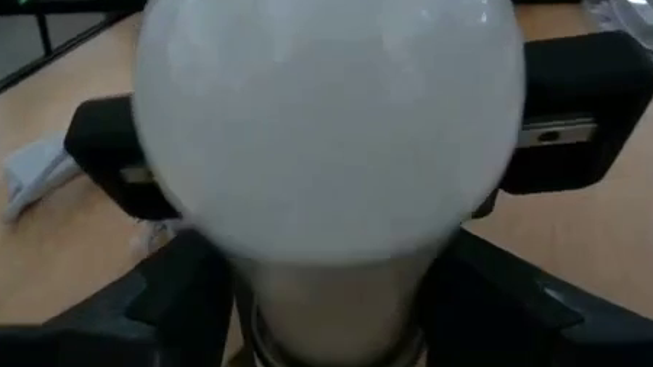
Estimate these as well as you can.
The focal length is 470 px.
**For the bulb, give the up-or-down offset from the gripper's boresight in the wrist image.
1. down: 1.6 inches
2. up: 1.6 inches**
2. up: 1.6 inches

